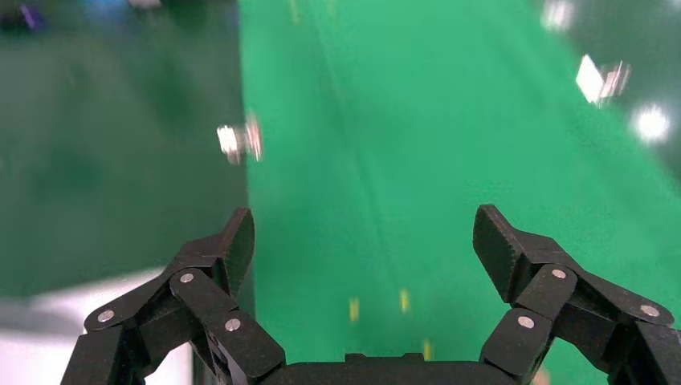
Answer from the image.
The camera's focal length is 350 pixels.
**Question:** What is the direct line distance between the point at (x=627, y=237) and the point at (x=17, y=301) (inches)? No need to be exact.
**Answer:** My estimate is 31 in.

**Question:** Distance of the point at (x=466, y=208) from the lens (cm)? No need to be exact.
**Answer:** It's 45 cm away.

